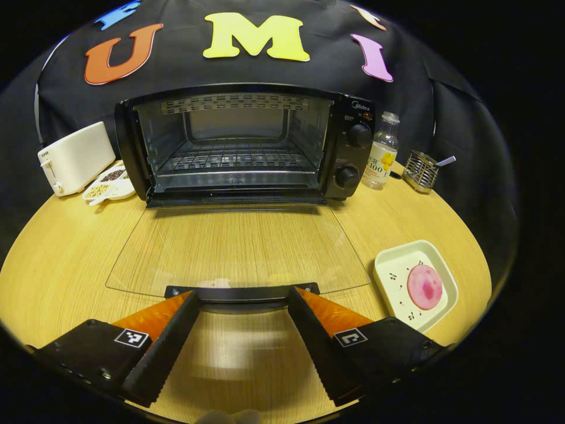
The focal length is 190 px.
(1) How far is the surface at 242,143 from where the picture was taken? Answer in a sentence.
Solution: From where the picture was taken, the surface at 242,143 is about 365 millimetres away.
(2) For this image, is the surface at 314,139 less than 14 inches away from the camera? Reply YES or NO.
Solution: YES.
